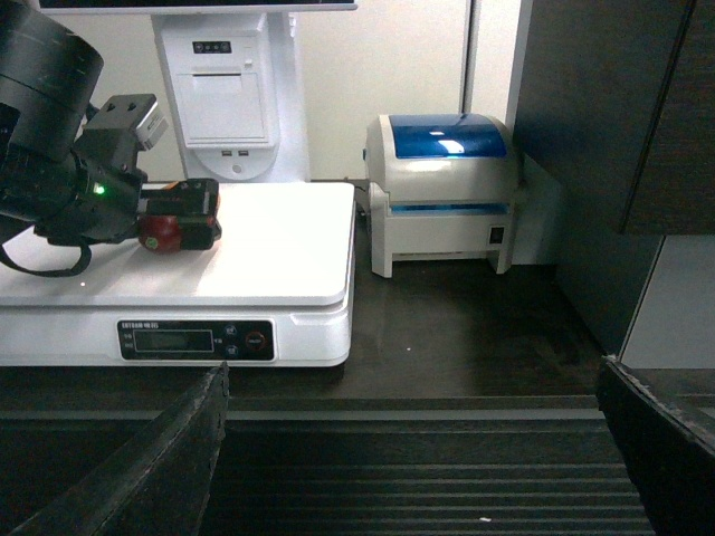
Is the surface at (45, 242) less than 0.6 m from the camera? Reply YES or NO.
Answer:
YES
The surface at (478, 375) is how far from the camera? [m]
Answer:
0.409 m or so.
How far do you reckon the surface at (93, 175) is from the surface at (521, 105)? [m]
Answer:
My estimate is 0.413 m.
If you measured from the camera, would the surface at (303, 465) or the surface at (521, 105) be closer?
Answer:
The surface at (303, 465) sits closer.
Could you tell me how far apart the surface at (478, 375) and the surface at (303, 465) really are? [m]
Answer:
Estimated: 0.182 m.
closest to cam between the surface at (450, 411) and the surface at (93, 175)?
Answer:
Closer: the surface at (93, 175)
